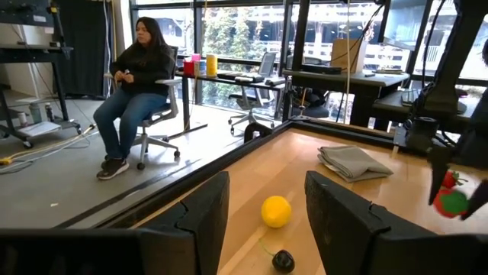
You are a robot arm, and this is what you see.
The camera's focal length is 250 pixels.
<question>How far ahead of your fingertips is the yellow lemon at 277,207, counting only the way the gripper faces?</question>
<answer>I'd say 20.0 cm.</answer>
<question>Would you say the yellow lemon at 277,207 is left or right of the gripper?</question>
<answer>From what I can see, right.</answer>
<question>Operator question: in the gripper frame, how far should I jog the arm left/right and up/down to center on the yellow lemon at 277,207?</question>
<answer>Move 3.3 cm to the right and 15.3 cm down.</answer>
